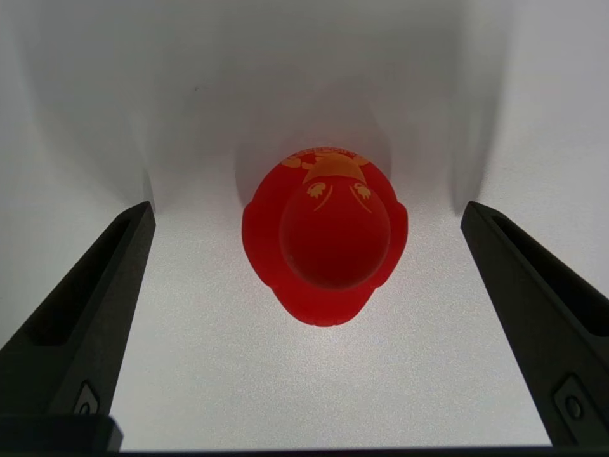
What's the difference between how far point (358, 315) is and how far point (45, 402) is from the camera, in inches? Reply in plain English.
It's 3.5 inches deeper.

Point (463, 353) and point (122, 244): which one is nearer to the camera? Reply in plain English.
That would be point (122, 244).

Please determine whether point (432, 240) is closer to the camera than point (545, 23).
Nope

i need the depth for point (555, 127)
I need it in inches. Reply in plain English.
The depth is 5.0 inches.

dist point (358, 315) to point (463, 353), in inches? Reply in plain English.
They're about 1.8 inches apart.

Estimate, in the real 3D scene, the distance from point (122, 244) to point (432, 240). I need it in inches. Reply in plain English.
Straight line: 3.8 inches.

